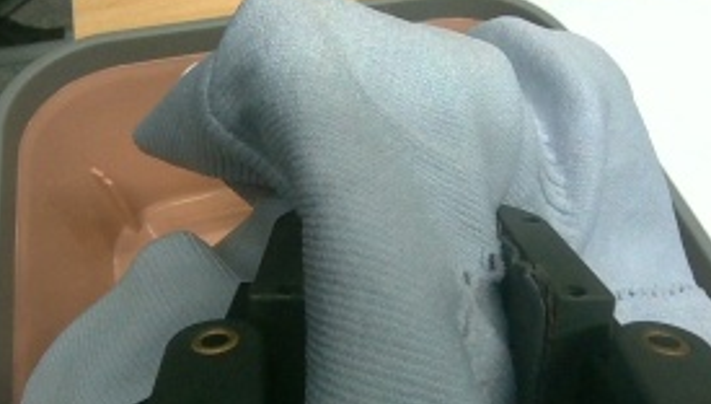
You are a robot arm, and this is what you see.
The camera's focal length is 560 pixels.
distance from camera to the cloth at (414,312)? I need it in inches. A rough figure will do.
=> 3 inches or so.
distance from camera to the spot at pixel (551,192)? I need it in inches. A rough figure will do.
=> 5 inches or so.
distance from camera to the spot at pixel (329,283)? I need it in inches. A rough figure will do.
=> 3 inches or so.
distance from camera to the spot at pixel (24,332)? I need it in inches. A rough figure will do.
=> 6 inches or so.
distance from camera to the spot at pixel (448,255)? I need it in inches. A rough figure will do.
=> 4 inches or so.
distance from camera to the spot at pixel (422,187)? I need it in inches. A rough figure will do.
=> 4 inches or so.
